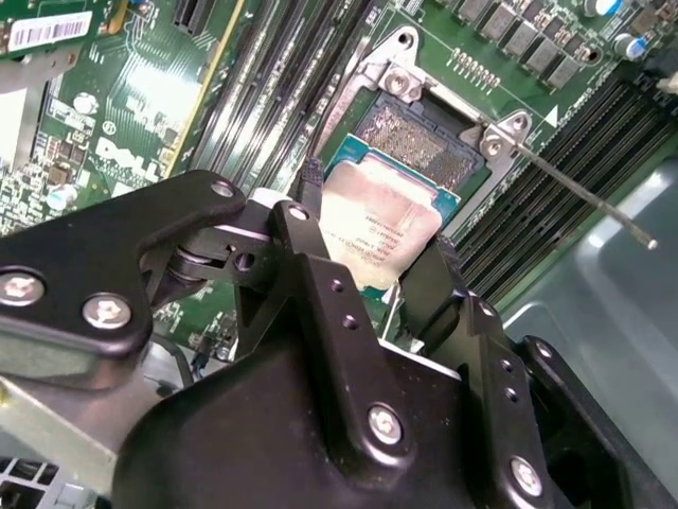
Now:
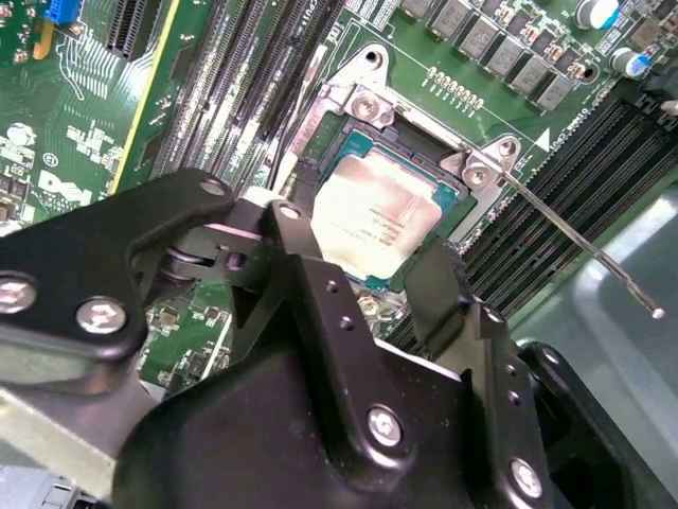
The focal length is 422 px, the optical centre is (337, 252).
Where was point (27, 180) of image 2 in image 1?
[85, 147]
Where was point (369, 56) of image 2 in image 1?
[401, 38]
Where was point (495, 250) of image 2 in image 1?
[506, 218]
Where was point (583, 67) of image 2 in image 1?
[588, 50]
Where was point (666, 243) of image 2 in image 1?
[660, 211]
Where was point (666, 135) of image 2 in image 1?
[661, 112]
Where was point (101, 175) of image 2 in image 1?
[153, 143]
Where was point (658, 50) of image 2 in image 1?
[654, 36]
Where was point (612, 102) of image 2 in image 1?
[613, 82]
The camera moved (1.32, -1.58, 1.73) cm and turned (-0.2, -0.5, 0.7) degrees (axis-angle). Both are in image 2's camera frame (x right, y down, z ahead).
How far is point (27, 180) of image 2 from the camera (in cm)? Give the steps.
Same point in image 1: (85, 147)
Lens distortion: small
Corrected for the turn = (85, 147) rotated by (0.2, 0.5, -0.7) degrees = (88, 149)
Disparity in x = 88 − 27 = 61 px
Pixels from centre = 88 − 337 = -249 px
Depth = (focal length × move right − pixels from centre × move ahead) ÷ disparity = (422 × 1.32 − (-249) × 1.73) ÷ 61 = (557.04 − (-430.77)) ÷ 61 = 987.81 ÷ 61 = 16.2 cm
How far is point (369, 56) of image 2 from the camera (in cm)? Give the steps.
Same point in image 1: (401, 38)
Lens distortion: small
Corrected for the turn = (401, 38) rotated by (0.2, 0.5, -0.7) degrees = (402, 35)
Disparity in x = 402 − 369 = 33 px
Pixels from centre = 402 − 337 = 65 px
Depth = (focal length × move right − pixels from centre × move ahead) ÷ disparity = (422 × 1.32 − 65 × 1.73) ÷ 33 = (557.04 − 112.45) ÷ 33 = 444.59 ÷ 33 = 13.5 cm
